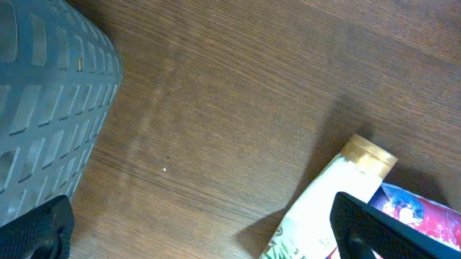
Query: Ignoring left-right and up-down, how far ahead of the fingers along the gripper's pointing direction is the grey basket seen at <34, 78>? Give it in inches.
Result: 2.0 inches
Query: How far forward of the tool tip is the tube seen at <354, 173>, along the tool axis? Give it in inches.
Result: 5.7 inches
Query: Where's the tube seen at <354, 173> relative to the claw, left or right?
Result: right
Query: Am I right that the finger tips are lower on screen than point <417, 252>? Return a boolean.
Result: false
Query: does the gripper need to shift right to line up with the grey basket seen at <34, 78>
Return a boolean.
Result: false
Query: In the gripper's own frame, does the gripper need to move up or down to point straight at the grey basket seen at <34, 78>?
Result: up
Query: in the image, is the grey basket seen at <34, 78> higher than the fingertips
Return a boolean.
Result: true
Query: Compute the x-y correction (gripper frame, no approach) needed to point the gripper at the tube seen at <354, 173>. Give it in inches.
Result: 6.1 inches right / 3.9 inches down
